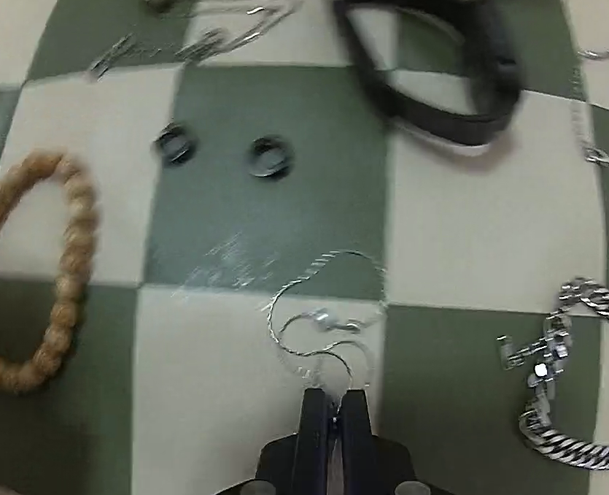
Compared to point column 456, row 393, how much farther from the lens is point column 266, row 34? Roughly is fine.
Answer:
3 cm.
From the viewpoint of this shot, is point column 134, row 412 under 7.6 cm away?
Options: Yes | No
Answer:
No
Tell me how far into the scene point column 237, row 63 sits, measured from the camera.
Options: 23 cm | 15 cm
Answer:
15 cm
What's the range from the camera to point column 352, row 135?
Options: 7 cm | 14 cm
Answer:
14 cm
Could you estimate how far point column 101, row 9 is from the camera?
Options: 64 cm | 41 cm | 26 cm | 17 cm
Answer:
17 cm
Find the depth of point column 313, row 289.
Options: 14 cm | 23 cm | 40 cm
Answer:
14 cm
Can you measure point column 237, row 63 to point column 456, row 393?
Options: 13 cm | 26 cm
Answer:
13 cm
